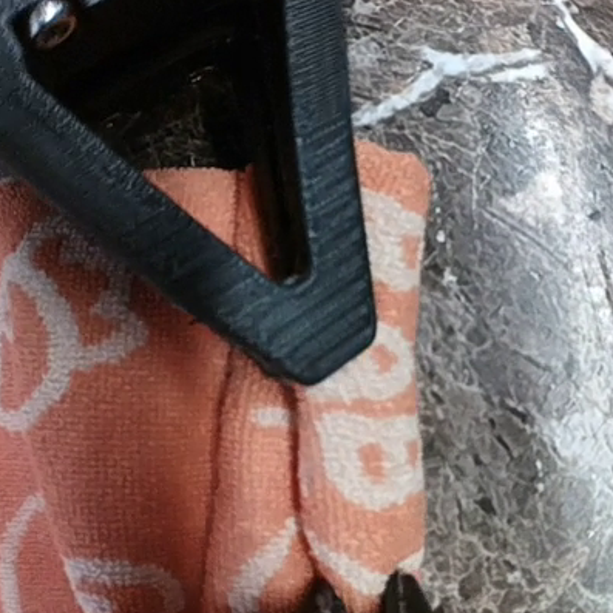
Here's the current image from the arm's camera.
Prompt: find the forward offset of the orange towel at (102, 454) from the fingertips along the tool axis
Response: 0.9 centimeters.

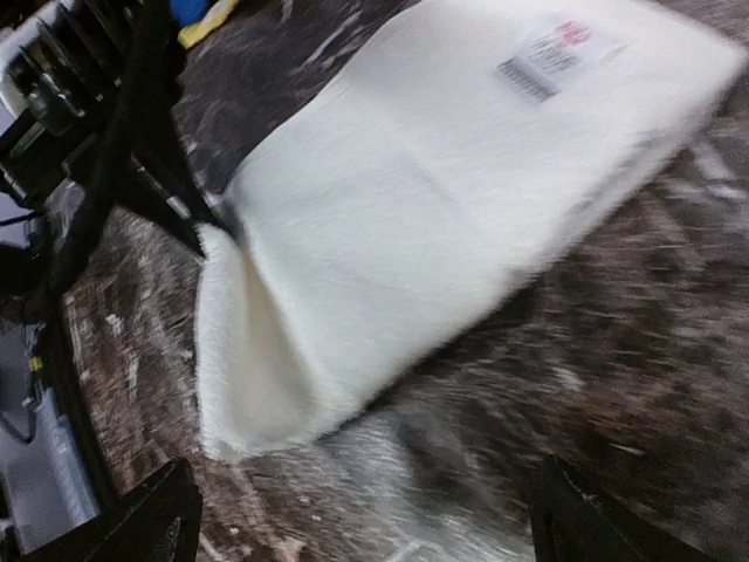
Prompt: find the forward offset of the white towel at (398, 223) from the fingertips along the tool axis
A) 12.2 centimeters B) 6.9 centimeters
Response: B

